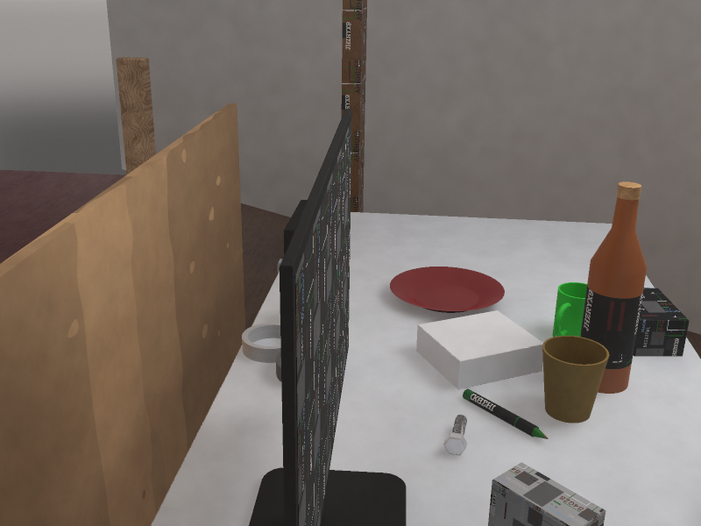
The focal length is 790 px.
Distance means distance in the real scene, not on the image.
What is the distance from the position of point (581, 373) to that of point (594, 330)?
0.11 m

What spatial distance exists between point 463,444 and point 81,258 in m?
0.56

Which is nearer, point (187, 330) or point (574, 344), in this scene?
point (574, 344)

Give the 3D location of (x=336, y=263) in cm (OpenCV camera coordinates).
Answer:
(-1.4, 0.0, 78.1)

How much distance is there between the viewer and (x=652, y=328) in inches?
48.68

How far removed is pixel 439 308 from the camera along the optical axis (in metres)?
1.41

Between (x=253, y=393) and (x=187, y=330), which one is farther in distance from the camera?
(x=187, y=330)

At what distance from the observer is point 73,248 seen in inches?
41.01

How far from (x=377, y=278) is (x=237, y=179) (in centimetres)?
55.7

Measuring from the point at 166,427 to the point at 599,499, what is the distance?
835mm

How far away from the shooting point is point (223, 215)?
1804mm

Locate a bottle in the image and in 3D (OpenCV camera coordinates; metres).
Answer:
(616,291), at (0.365, 0.039, 1.089)

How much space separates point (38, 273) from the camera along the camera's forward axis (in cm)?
95.0

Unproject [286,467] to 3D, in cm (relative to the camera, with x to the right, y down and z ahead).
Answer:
(-4.2, 13.3, 51.6)

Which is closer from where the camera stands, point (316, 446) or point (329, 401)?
point (316, 446)

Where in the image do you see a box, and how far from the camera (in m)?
(479, 349), 1.167 m

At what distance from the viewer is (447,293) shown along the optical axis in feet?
4.82

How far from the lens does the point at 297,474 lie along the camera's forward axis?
528 millimetres

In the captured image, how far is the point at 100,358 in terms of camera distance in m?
1.15

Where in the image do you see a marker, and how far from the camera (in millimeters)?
[503,414], 1068 millimeters

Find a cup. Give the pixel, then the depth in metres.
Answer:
(570, 380), 1.039 metres
